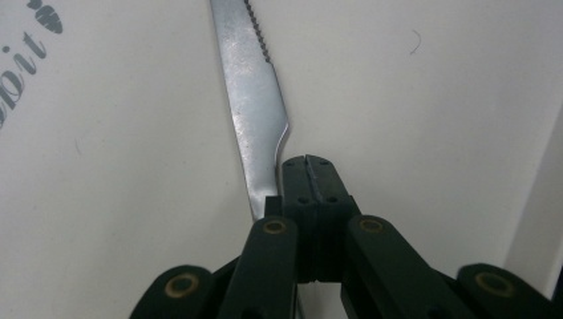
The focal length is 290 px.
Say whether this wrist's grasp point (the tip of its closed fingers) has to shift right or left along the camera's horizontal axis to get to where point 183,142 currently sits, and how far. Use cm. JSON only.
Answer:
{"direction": "left", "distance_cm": 4.9}

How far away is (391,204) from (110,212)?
0.110m

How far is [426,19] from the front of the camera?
12.3cm

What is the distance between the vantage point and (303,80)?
4.70 inches

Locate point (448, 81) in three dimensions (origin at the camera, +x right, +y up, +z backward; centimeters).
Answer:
(6.9, 3.2, -11.9)

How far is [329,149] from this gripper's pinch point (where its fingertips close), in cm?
1.5

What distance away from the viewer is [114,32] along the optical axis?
0.122 meters

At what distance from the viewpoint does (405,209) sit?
0.370 ft

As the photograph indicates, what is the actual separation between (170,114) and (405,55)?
3.97 inches

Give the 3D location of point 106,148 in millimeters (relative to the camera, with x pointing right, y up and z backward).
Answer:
(-70, 5, -116)

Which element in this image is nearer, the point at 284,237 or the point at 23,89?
the point at 284,237

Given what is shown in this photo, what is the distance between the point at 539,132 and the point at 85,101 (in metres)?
0.186

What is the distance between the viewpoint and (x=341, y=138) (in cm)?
11.6

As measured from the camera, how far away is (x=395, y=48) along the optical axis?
0.398ft

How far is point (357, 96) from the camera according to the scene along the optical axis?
0.119m

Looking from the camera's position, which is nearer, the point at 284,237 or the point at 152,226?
the point at 284,237

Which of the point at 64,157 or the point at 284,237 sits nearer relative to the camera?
the point at 284,237

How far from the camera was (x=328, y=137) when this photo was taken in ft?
0.382

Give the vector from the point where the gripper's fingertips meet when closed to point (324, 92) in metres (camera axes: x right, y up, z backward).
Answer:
(0.008, 0.035, -0.005)

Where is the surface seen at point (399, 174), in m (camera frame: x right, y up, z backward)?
(0.047, -0.006, -0.114)

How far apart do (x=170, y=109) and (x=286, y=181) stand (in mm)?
63

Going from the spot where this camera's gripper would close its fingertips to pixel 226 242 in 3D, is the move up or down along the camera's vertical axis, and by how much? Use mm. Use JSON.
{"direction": "down", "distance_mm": 24}

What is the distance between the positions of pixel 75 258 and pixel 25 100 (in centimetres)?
6.8

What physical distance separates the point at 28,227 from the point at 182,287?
0.319ft

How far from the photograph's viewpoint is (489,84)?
0.119 m
